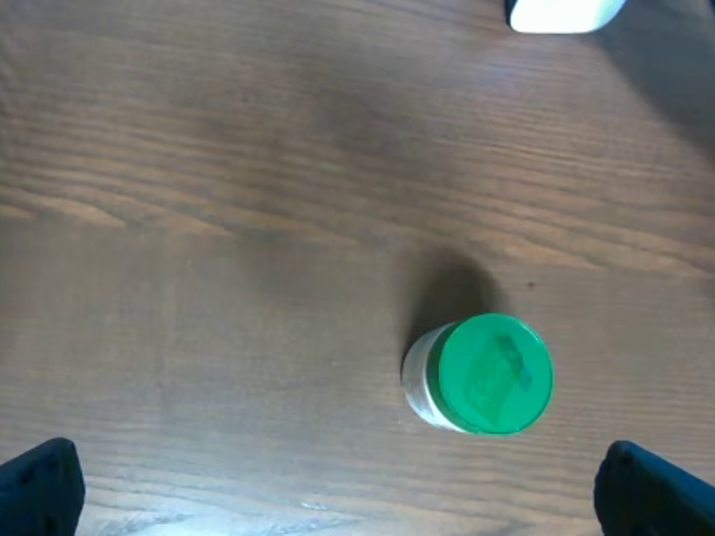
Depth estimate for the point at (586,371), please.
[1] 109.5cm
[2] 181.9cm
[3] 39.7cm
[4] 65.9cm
[3] 39.7cm
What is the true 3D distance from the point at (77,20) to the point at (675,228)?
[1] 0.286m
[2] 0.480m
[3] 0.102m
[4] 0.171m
[2] 0.480m
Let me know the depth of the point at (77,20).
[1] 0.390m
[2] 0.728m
[1] 0.390m
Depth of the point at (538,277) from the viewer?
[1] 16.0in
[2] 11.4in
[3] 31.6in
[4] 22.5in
[1] 16.0in
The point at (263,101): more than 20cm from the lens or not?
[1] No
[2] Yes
[2] Yes
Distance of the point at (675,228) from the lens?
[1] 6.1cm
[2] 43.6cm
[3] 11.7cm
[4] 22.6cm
[2] 43.6cm
